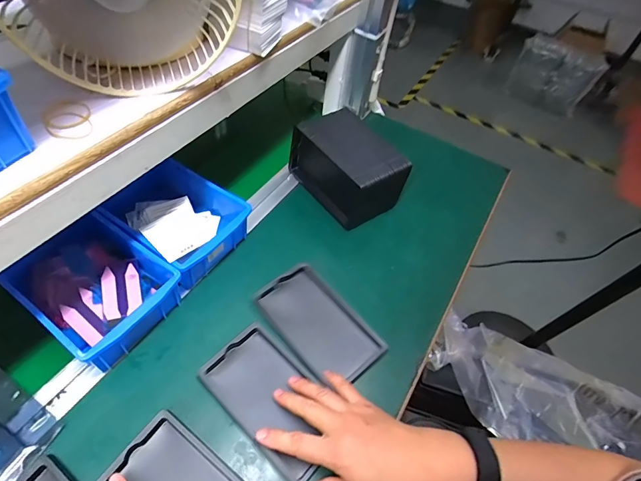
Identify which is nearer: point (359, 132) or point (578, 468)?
point (578, 468)

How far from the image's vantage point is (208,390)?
0.414 metres

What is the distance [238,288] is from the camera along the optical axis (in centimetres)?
49.9

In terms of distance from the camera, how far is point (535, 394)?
683 mm

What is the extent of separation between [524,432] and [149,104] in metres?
0.737

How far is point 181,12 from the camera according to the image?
14.04 inches

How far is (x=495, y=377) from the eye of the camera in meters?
0.681

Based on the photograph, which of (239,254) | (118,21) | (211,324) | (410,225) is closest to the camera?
(118,21)

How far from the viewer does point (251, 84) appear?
1.495 ft

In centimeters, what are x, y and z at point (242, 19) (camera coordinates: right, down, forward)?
(-8.7, -24.1, 40.8)

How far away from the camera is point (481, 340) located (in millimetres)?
692

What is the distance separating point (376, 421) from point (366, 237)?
0.933 ft

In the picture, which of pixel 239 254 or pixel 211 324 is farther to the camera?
pixel 239 254

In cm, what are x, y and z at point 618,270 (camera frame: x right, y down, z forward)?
(65.7, 6.7, 88.3)

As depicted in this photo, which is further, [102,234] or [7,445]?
[102,234]

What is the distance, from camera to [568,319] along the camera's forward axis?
3.728 feet

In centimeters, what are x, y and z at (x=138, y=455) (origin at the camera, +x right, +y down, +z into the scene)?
(-18.1, 21.2, 36.0)

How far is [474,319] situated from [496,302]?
0.142 metres

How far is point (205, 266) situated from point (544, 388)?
0.621 meters

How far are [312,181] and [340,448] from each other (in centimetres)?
39.9

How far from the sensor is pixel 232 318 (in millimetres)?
468

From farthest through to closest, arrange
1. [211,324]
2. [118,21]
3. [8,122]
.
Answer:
[211,324]
[118,21]
[8,122]

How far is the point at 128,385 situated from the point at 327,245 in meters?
0.323
